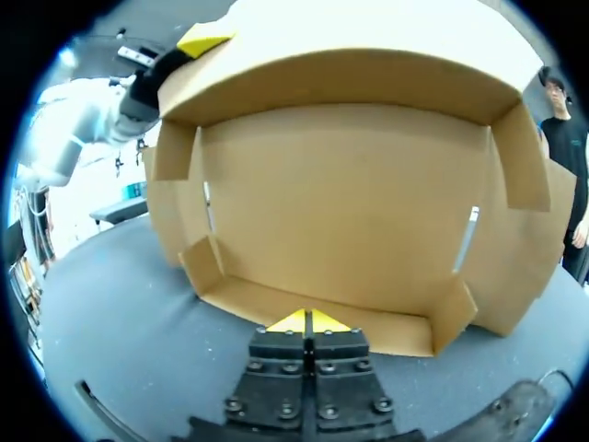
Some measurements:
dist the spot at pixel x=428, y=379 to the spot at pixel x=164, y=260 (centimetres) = 29.7
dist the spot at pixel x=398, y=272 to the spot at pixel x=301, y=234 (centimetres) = 7.0
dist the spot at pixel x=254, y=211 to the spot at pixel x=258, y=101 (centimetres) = 7.5
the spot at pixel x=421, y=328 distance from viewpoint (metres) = 0.111
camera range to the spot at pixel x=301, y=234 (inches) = 5.1
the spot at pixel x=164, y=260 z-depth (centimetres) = 20.4
